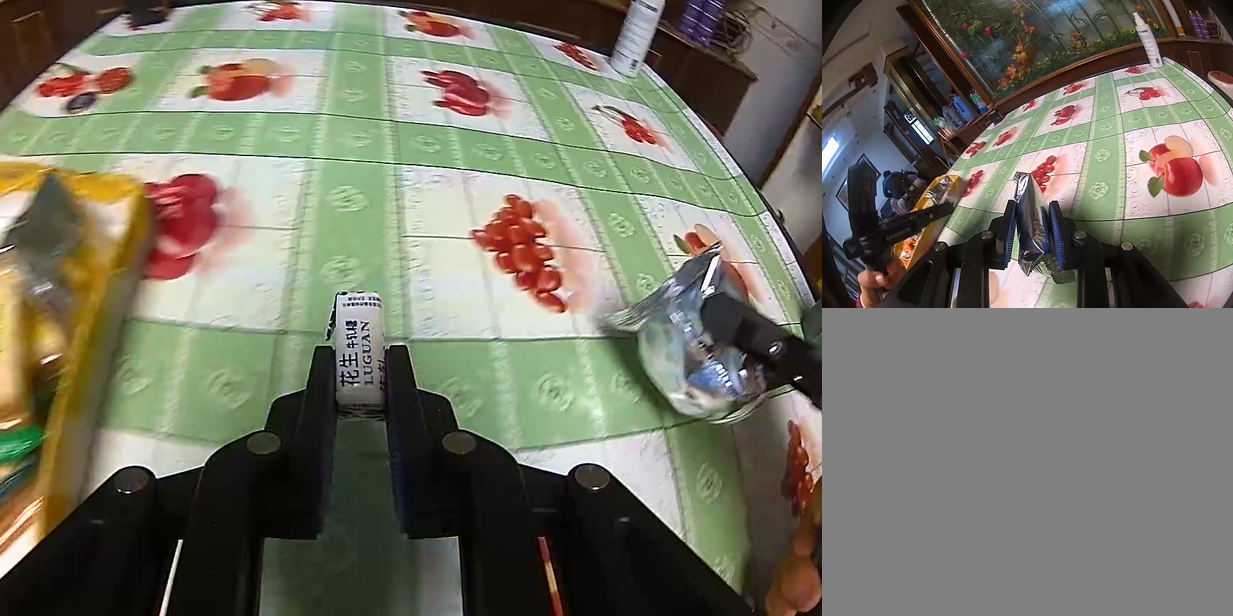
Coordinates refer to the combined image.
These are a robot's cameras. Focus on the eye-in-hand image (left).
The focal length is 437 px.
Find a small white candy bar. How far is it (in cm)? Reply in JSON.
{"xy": [357, 348], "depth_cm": 11.3}
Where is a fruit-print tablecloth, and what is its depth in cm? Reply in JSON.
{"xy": [380, 136], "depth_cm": 31.8}
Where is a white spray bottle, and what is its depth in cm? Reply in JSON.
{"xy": [639, 23], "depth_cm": 44.8}
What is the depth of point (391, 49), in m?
0.438
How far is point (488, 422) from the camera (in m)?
0.179
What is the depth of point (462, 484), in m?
0.068
